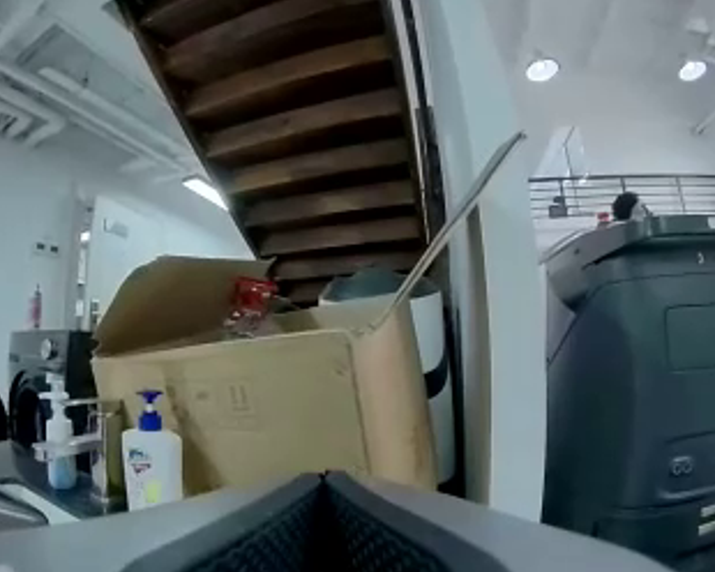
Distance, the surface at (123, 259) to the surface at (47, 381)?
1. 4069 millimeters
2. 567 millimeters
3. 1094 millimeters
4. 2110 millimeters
4.
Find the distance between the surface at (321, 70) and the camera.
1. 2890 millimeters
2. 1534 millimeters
2.
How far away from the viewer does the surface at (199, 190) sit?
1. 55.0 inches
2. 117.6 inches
2.
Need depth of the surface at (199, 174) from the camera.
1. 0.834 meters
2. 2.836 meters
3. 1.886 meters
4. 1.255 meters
2.
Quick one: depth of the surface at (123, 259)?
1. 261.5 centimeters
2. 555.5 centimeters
1.
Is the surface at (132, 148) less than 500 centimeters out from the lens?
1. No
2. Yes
2.
